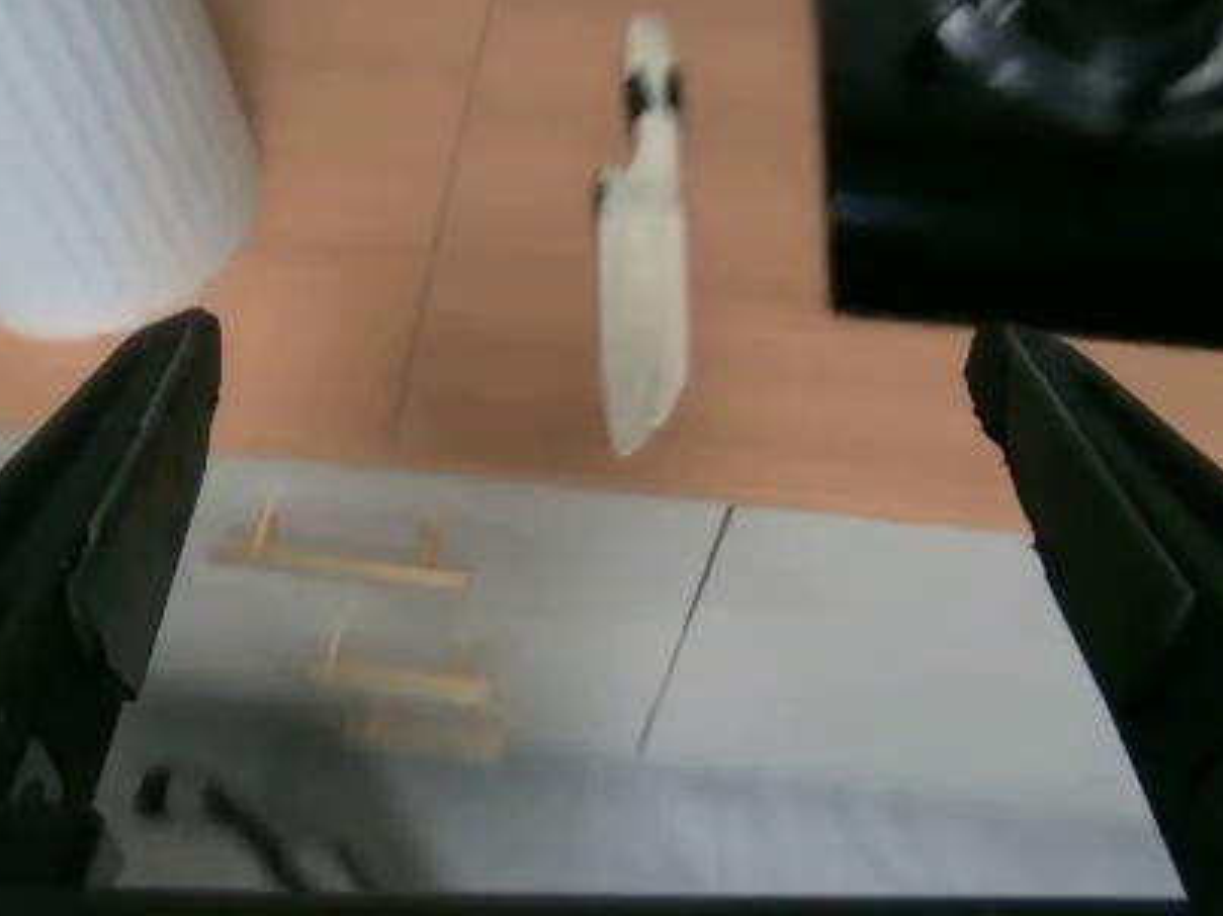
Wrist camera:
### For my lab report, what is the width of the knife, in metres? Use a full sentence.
The real width of the knife is roughly 0.043 meters.

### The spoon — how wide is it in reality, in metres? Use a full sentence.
I don't see any spoon in this image.

